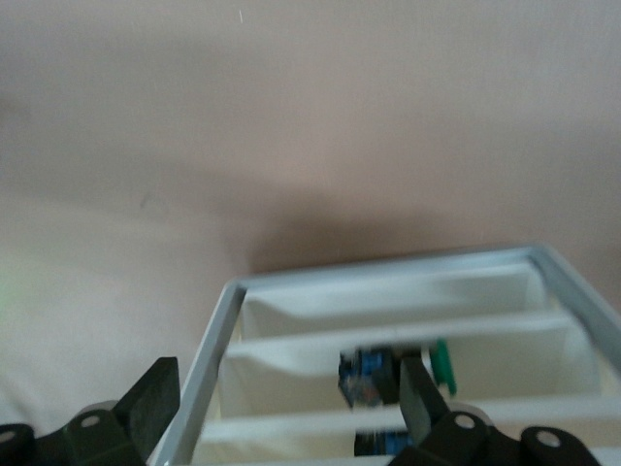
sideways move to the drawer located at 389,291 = 0.077 metres right
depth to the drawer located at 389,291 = 0.332 metres
